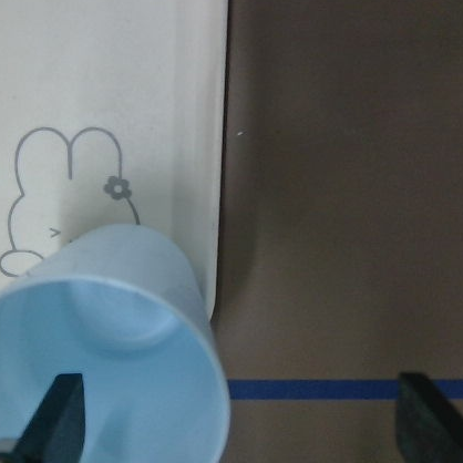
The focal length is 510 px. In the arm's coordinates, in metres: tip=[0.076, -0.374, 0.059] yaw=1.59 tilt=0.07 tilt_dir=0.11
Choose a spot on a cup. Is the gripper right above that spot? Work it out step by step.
Cup: at (110, 310)
Going straight down, the gripper lands at: (234, 310)
Gap right in the picture ≈ -0.053 m
Gap up in the picture ≈ 0.002 m
Picture right, in the arm's axes = (cos(yaw), sin(yaw)) = (cos(1.59), sin(1.59)) = (-0.019, 1.000)
Picture up, in the arm's axes = (-sin(yaw), cos(yaw)) = (-1.000, -0.019)
Move = gap right × picture right + gap up × picture up = -0.053 × (-0.019, 1.000) + 0.002 × (-1.000, -0.019) = (-0.001, -0.053) m
New position = tip + move = (0.076, -0.374) + (-0.001, -0.053) = (0.075, -0.427) m
Length of the move = √((-0.001)² + (-0.053)²) = 0.053 m
Lined up (within 0.02 m)? 0.053 ≥ 0.02, so no
